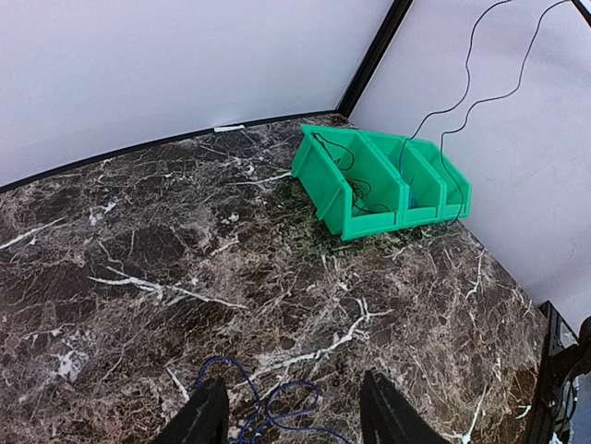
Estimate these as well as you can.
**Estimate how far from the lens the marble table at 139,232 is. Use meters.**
around 0.335 meters

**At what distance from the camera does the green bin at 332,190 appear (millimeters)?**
around 417 millimeters

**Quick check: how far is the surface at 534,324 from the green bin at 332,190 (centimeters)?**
around 51.6 centimeters

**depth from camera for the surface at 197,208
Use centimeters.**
around 39.0 centimeters

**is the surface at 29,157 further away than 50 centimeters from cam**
no

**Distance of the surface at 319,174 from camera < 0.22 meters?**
no

